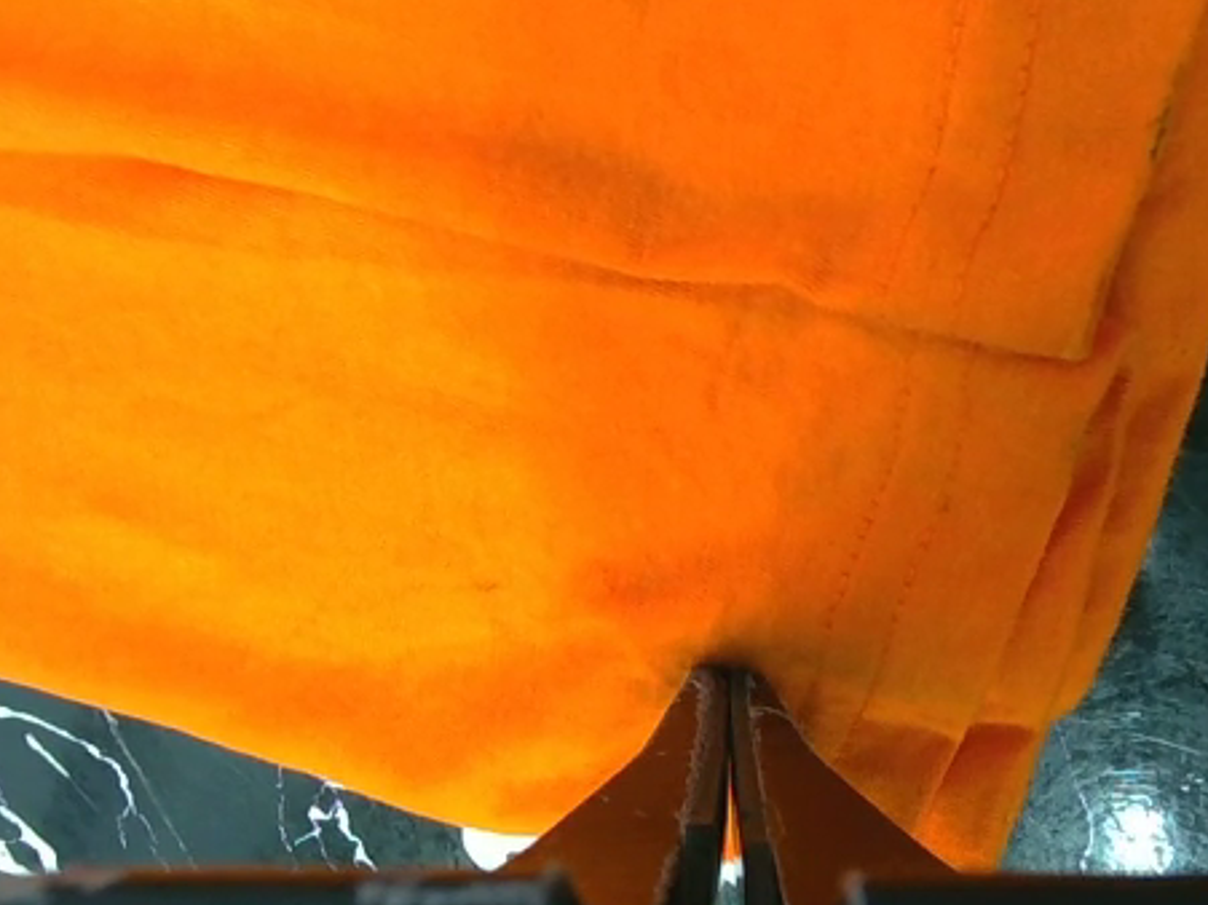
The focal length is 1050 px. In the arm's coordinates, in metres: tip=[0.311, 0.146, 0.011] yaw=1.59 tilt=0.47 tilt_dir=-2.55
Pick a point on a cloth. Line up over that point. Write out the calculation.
Cloth: at (542, 309)
Where the gripper would land: (730, 689)
Gap right in the image ≈ -0.023 m
Gap up in the image ≈ 0.053 m
Image right, in the arm's axes = (cos(yaw), sin(yaw)) = (cos(1.59), sin(1.59)) = (-0.019, 1.000)
Image up, in the arm's axes = (-sin(yaw), cos(yaw)) = (-1.000, -0.019)
Move = gap right * image right + gap up * image up = -0.023 * (-0.019, 1.000) + 0.053 * (-1.000, -0.019) = (-0.053, -0.024) m
Target = tip + move = (0.311, 0.146) + (-0.053, -0.024) = (0.258, 0.122) m
Length of the move = sqrt((-0.053)^2 + (-0.024)^2) = 0.058 m
Lined up already (within 0.02 m)? 0.058 >= 0.02, so no
